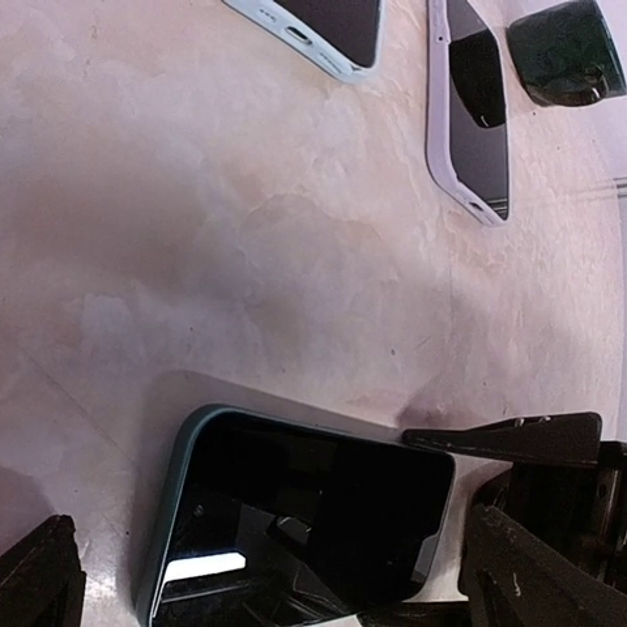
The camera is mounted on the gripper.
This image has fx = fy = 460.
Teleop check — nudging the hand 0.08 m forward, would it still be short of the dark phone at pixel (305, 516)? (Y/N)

N.

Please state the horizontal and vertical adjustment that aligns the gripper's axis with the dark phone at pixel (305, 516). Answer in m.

The alignment correction needed for the dark phone at pixel (305, 516) in the end effector's frame is 0.011 m to the right and 0.034 m down.

